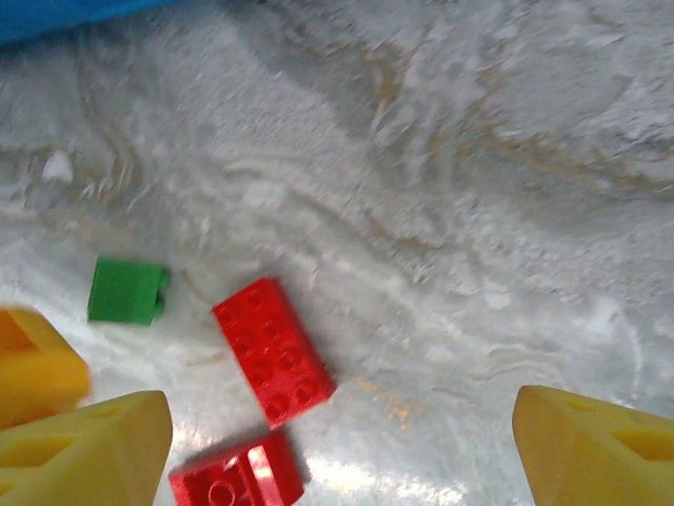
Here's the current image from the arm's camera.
* **the long red brick located at column 274, row 351 camera depth (centimeters):** 19
* **camera depth of the counter located at column 474, row 212 (centimeters):** 19
* **range to the green brick located at column 126, row 292 (centimeters):** 20
* **farther from camera (the spot at pixel column 481, row 41 vs the spot at pixel column 1, row 120):** spot at pixel column 1, row 120
* **depth at the spot at pixel column 502, row 261 (centimeters):** 19
* **the spot at pixel column 238, row 239 depth from viewpoint (centimeters):** 22
* **the spot at pixel column 16, row 208 distance from lens (centimeters):** 25
* **camera-to-spot at pixel column 43, row 162 distance (centimeters):** 25
